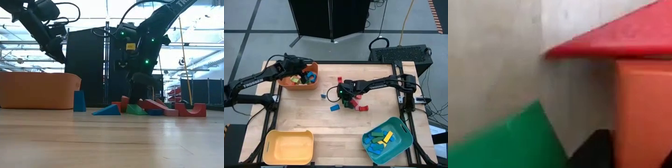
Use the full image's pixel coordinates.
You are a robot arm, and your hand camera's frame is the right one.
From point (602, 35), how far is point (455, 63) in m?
0.050

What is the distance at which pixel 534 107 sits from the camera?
0.111 meters

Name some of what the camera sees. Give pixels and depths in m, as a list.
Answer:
- orange arch [635,159]: 0.084 m

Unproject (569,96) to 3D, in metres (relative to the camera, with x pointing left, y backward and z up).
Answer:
(-0.003, -0.121, -0.004)

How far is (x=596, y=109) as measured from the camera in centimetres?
12.2

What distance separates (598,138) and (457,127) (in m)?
0.048

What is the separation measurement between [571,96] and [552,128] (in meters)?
0.014

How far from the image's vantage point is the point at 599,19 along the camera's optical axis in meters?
0.122

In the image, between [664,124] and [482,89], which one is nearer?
[664,124]

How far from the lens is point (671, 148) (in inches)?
3.26

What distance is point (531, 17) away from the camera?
0.120 m

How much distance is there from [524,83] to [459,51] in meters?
0.023

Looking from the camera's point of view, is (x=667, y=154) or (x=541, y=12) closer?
(x=667, y=154)

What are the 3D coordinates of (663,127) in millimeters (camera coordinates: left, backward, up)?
(-24, -82, -10)

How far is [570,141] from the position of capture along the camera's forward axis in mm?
122

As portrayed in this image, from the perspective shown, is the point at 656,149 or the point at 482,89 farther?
the point at 482,89

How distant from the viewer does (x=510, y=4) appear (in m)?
0.119

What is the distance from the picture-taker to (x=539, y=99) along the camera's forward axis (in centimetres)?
12.0
